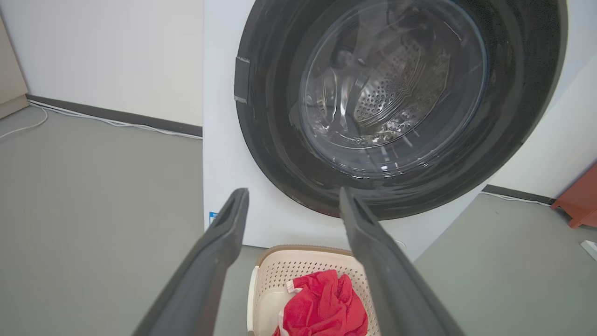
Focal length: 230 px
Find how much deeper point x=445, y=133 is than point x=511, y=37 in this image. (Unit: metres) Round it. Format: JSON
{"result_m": 0.12}
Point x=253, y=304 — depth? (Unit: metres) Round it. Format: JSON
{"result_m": 0.40}
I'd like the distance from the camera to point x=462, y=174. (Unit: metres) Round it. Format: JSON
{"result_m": 0.42}
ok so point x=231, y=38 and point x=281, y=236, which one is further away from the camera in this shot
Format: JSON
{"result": "point x=281, y=236"}
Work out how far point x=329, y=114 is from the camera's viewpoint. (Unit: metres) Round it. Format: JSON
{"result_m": 0.42}
